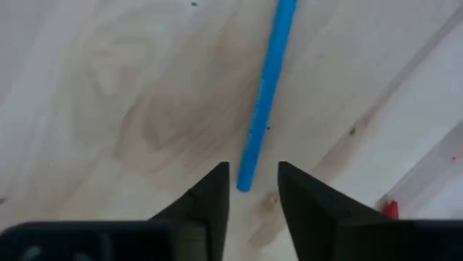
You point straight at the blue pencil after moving eleven millimetres right and sixty-seven millimetres up.
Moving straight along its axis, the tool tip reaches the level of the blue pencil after fifteen millimetres.
